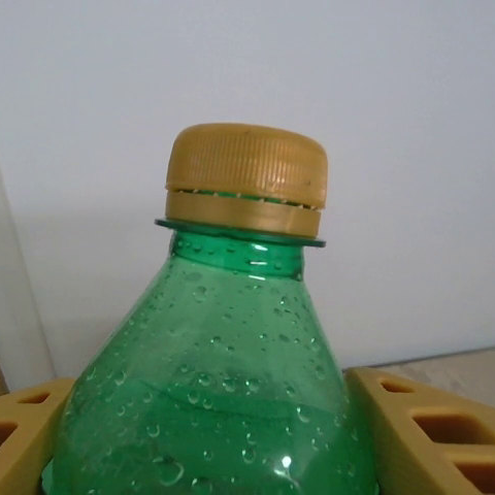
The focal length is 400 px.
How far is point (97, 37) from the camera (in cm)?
33.6
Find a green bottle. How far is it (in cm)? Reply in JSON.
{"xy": [215, 392], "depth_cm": 7.0}
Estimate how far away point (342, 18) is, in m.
0.358
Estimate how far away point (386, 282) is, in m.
0.540
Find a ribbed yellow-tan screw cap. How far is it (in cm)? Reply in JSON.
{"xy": [239, 175], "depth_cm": 7.9}
